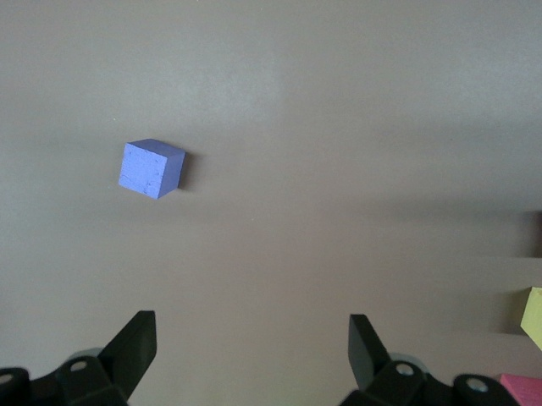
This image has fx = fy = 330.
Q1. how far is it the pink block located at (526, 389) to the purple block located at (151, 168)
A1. approx 60.6 centimeters

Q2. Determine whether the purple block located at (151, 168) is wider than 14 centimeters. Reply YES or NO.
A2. NO

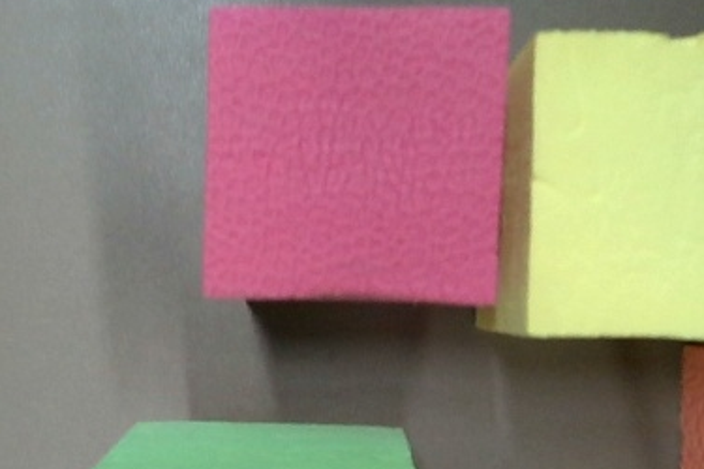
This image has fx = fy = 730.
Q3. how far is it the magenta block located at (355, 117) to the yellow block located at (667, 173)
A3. approx 6.3 centimeters

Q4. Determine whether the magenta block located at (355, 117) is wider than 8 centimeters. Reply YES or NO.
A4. NO

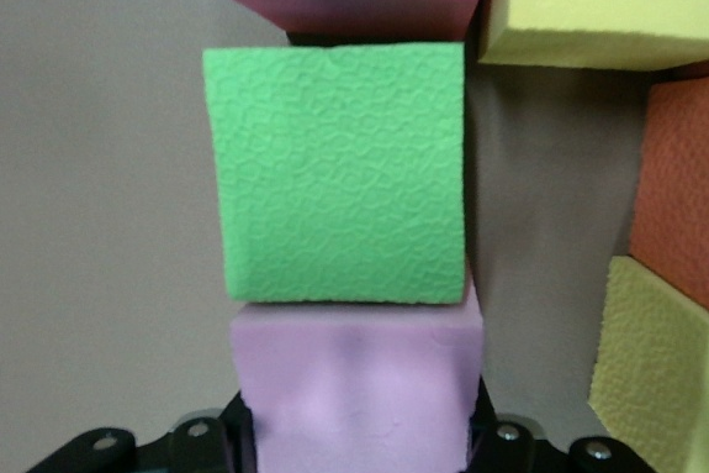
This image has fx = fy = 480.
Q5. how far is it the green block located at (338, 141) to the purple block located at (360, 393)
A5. approx 6.1 centimeters

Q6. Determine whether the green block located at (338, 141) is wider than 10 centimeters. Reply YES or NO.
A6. NO

